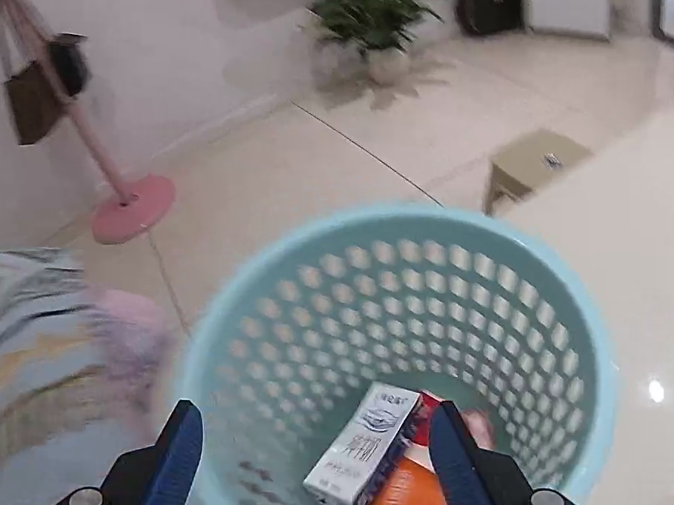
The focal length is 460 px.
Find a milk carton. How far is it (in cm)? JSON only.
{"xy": [367, 454], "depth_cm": 39.6}
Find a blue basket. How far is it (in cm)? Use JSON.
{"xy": [586, 435], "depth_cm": 19.7}
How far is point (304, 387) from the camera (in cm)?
40.7
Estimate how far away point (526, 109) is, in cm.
148.8
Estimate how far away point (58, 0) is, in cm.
114.2
